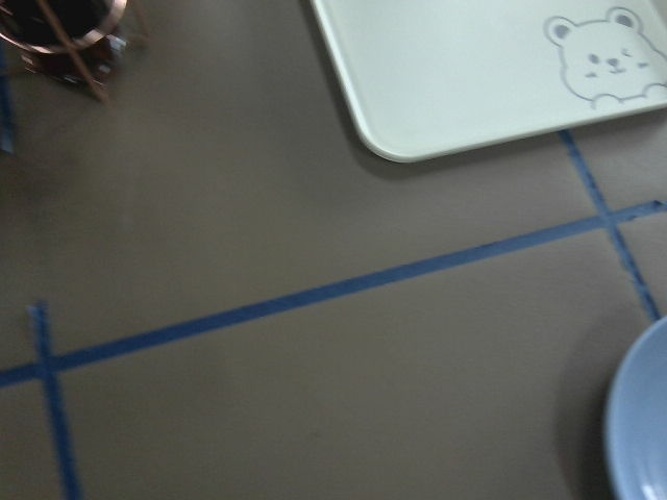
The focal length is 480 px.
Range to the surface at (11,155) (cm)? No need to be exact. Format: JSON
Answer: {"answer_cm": 33}
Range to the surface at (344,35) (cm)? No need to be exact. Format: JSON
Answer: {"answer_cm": 38}
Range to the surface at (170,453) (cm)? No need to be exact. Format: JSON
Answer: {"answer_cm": 29}
